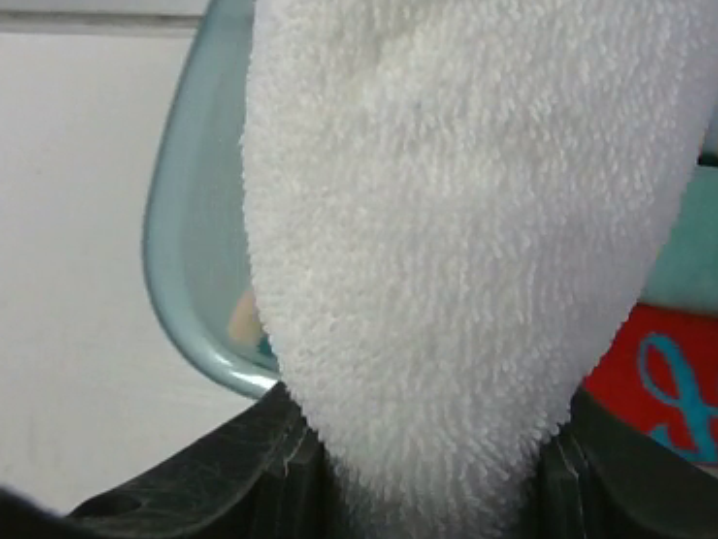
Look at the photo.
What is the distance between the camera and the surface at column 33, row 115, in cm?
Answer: approximately 49 cm
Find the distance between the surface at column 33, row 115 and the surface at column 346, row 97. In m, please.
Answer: approximately 0.45 m
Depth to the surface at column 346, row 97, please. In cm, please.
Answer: approximately 9 cm
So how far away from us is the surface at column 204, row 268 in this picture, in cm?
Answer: approximately 35 cm
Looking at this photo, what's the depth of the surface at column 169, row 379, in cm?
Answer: approximately 43 cm
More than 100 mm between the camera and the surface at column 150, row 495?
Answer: no
